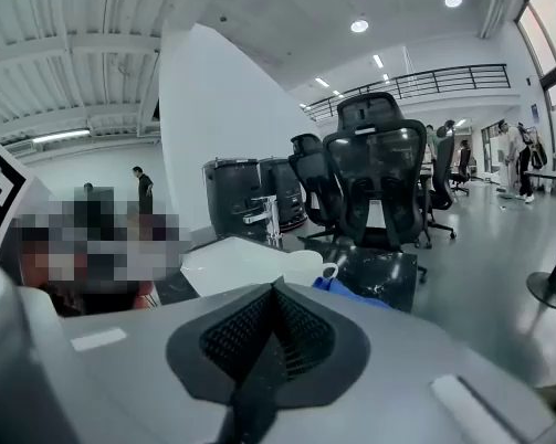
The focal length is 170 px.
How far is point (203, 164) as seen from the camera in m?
1.460

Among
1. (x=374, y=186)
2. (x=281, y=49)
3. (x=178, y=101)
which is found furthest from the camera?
(x=281, y=49)

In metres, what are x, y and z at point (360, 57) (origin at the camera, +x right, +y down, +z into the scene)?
(2.603, -4.976, 3.408)

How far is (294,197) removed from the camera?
231.1cm

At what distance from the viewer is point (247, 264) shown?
20.33 inches

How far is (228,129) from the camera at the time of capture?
5.709 ft

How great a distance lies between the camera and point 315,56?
3753 mm

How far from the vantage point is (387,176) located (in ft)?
2.422

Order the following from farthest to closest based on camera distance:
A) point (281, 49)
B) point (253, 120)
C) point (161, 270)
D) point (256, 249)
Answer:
point (281, 49) → point (253, 120) → point (256, 249) → point (161, 270)

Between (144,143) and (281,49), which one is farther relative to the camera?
(281,49)

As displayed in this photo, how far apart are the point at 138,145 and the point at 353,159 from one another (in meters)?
4.494

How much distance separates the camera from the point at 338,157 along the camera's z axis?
2.705 ft

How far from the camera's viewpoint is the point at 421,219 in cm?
73.7

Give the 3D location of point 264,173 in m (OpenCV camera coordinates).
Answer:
(-0.177, -0.635, 2.143)

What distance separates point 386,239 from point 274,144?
86.81 inches

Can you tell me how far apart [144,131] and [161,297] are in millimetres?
4236

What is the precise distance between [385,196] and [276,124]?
242.7 centimetres

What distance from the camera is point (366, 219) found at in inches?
33.41

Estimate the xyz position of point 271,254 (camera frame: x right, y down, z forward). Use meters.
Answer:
(-0.022, 0.110, 0.563)

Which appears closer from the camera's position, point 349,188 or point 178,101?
point 349,188

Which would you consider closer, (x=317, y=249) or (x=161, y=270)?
(x=161, y=270)

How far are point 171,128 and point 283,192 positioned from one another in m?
1.473

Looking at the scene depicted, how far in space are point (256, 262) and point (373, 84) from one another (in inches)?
250.38
